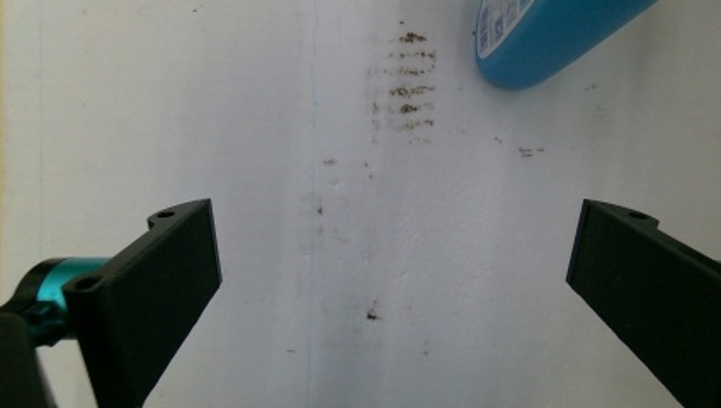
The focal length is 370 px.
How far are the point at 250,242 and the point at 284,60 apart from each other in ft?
0.391

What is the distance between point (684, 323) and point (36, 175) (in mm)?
325

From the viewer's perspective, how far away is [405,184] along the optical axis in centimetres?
23.7

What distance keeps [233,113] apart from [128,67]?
0.247ft

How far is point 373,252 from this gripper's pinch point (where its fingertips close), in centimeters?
12.7

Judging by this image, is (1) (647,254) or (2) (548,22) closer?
(1) (647,254)

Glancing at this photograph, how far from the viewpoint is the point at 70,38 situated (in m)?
0.238

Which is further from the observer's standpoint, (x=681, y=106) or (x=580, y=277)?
(x=681, y=106)

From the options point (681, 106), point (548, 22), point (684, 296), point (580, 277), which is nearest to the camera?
point (684, 296)

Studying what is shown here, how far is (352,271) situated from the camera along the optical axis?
23.9 centimetres

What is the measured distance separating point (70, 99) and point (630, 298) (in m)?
0.308

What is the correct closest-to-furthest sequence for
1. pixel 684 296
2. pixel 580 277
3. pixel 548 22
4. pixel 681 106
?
pixel 684 296
pixel 580 277
pixel 548 22
pixel 681 106

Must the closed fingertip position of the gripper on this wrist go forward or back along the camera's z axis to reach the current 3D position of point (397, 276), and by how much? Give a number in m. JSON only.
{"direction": "forward", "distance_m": 0.125}

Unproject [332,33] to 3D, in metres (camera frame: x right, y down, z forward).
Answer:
(-0.018, -0.110, 0.236)

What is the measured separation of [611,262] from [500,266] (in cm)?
15.8

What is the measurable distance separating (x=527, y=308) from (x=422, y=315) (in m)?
0.069

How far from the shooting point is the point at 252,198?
23.9 cm

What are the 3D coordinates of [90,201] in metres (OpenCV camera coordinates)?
(-0.177, -0.002, 0.240)

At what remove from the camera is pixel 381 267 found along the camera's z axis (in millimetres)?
239

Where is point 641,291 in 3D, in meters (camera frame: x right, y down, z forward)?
(0.059, 0.018, 0.077)

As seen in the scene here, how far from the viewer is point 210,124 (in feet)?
0.781

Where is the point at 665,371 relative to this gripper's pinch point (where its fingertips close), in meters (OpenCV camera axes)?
(0.050, 0.025, -0.042)

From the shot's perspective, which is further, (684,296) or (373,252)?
(373,252)

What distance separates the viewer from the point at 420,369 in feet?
0.789

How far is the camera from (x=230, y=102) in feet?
0.779

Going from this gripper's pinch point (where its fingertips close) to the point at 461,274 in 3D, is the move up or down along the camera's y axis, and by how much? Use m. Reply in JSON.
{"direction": "down", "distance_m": 0.038}

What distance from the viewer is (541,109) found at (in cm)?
23.6
